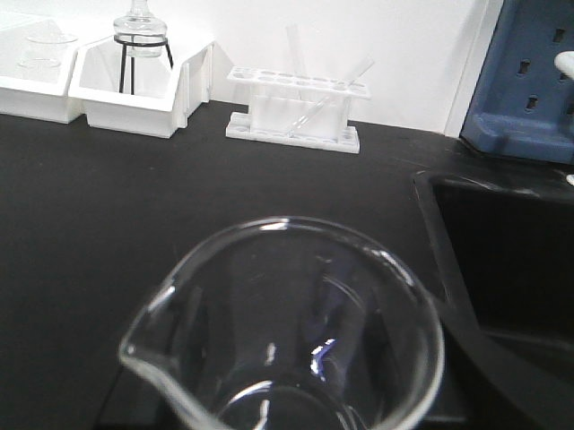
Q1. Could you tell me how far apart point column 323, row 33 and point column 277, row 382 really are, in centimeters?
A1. Somewhere around 75.0 centimeters.

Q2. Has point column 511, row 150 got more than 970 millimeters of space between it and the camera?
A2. Nope

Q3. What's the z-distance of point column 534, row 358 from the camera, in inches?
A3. Around 29.2 inches.

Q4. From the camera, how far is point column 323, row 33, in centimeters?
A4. Estimated at 78.5 centimeters.

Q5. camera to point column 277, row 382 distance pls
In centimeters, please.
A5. Somewhere near 12.1 centimeters.

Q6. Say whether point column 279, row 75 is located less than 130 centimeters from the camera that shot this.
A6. Yep

